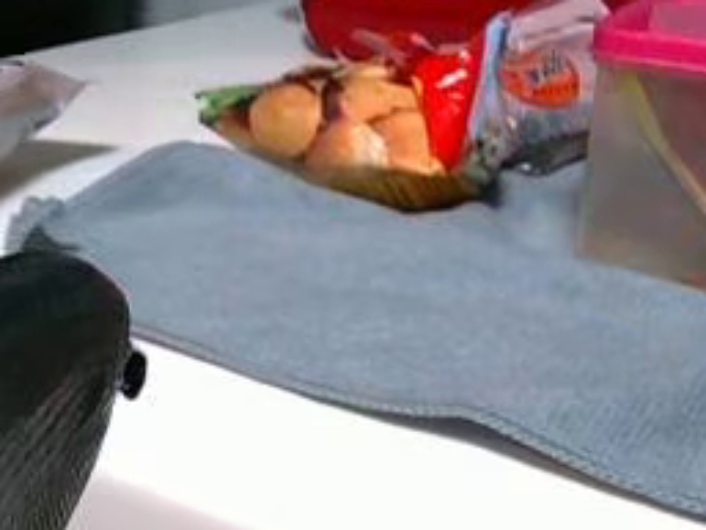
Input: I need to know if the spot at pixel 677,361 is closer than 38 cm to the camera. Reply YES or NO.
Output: YES
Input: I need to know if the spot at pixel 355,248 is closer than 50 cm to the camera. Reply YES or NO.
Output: YES
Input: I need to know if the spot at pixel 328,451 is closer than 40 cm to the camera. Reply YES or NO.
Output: YES
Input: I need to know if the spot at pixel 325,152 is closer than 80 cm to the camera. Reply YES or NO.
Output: YES
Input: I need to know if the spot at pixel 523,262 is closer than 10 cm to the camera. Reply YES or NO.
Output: NO
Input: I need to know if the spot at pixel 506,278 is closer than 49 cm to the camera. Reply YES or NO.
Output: YES
